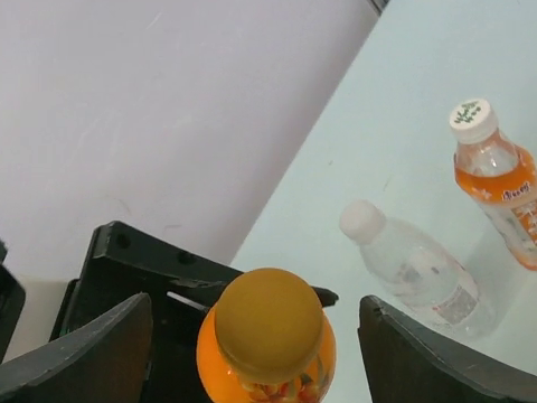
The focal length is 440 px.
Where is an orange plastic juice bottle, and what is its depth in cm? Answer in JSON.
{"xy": [495, 169], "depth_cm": 32.5}
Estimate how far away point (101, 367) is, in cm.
10.3
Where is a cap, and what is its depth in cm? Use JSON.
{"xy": [472, 119], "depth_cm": 30.8}
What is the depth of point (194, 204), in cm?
83.0
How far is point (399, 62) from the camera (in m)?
0.734
